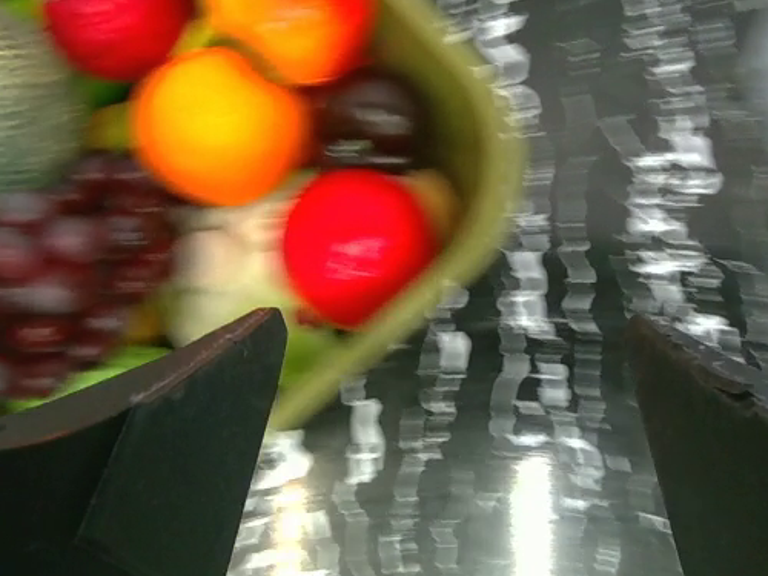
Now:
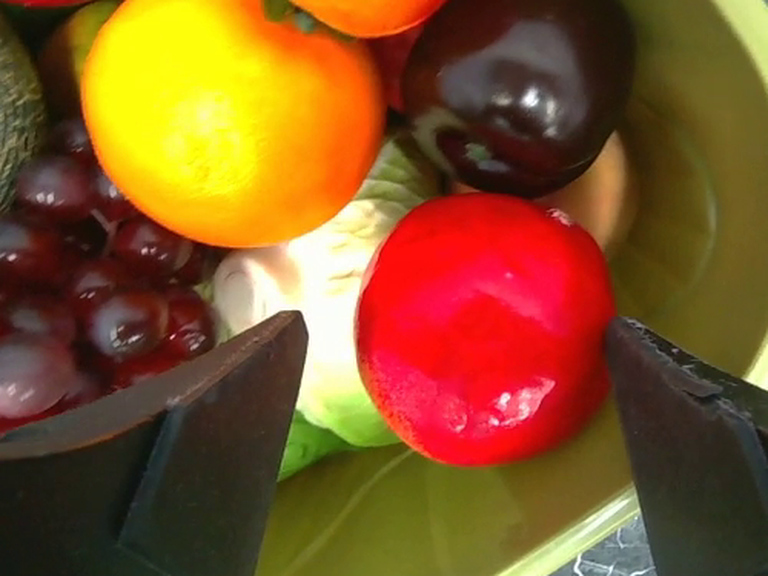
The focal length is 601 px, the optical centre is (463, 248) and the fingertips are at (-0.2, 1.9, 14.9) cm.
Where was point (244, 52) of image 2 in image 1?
[241, 85]
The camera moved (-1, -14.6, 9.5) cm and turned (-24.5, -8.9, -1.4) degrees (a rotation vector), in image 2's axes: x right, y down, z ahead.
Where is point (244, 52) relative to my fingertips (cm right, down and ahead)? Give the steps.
In image 1: (241, 85)
Lens distortion: small
With the camera's turn undone = (241, 85) rotated by (24.5, 8.9, 1.4) degrees = (311, -238)
Disparity in y = -238 - 52 = -290 px
Pixels from centre = -238 - 248 = -486 px
Depth = (focal length × move down - pixels from centre × move ahead) / disparity = (601 × (-14.6) - (-486) × 9.5) / (-290) = (-8774.6 - (-4617)) / (-290) = -4157.6 / (-290) = 14.3 cm
Right of the camera = (x - centre x) × depth / focal length = (244 - 463) × 14.3 / 601 = -5.2 cm
Down from the camera = (y - centre y) × depth / focal length = (52 - 248) × 14.3 / 601 = -4.7 cm
From the fingertips = (right, down, depth) - fingertips = (-5.2, -4.7, 14.3) - (-0.2, 1.9, 14.9) = (-5.0, -6.6, -0.6) cm
Between the fingers? no
